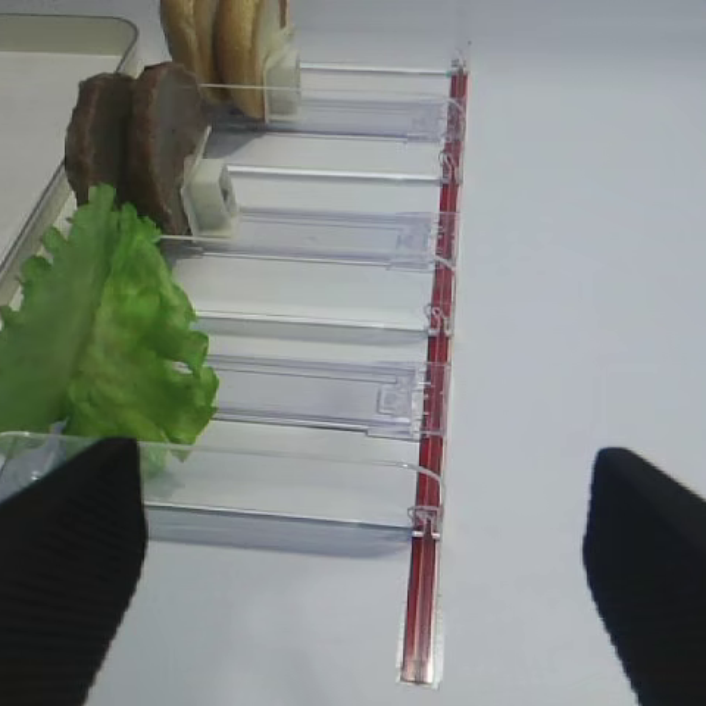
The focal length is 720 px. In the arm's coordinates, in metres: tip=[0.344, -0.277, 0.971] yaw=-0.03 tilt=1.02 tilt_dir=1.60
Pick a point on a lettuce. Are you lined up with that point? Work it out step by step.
Lettuce: at (94, 346)
Going straight down, the gripper lands at: (417, 686)
Gap right in the image ~ -0.124 m
Gap up in the image ~ 0.116 m
Image right, in the arm's axes = (cos(yaw), sin(yaw)) = (cos(-0.03), sin(-0.03)) = (1.000, -0.030)
Image up, in the arm's axes = (-sin(yaw), cos(yaw)) = (0.030, 1.000)
Move = gap right * image right + gap up * image up = -0.124 * (1.000, -0.030) + 0.116 * (0.030, 1.000) = (-0.121, 0.120) m
Target = tip + move = (0.344, -0.277) + (-0.121, 0.120) = (0.223, -0.157) m
Length of the move = sqrt((-0.121)**2 + 0.120**2) = 0.170 m
Lined up (within 0.02 m)? 0.170 >= 0.02, so no
